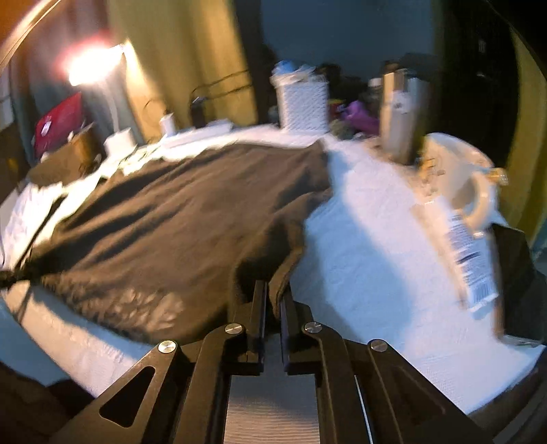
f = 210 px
At what distance from the camera does point (295, 385) appear? I need it in cm. Return JSON. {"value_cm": 10.6}
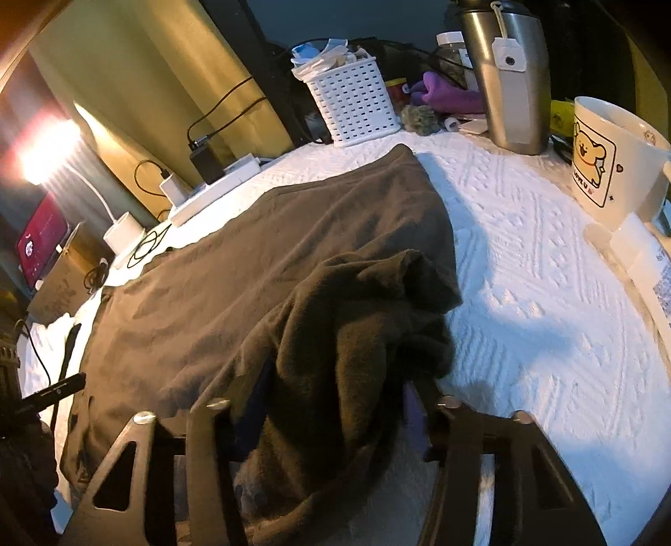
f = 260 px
At what distance from the camera does point (261, 416) appear? I need it in cm. Return JSON. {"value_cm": 8.6}
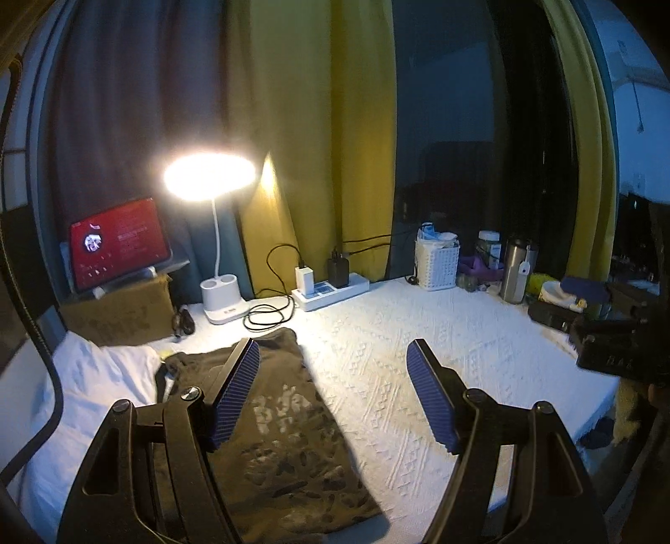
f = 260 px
At what distance from the camera does point (318, 206) appear? I need it in cm. Return JSON. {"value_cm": 57.0}
